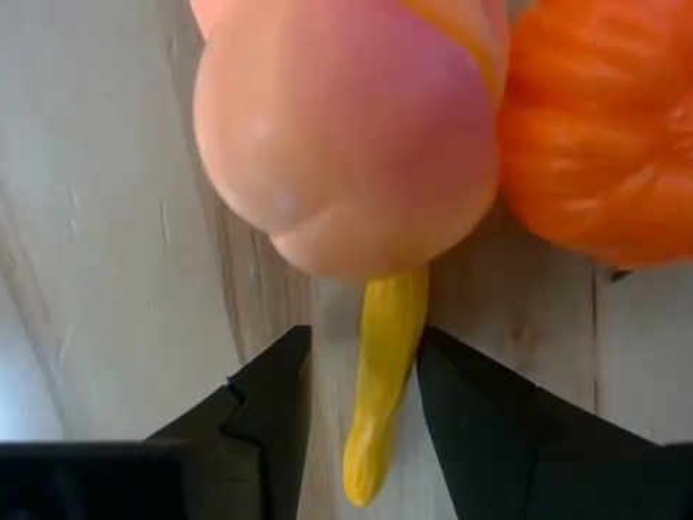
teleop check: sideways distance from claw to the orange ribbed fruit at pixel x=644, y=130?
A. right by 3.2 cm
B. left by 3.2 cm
A
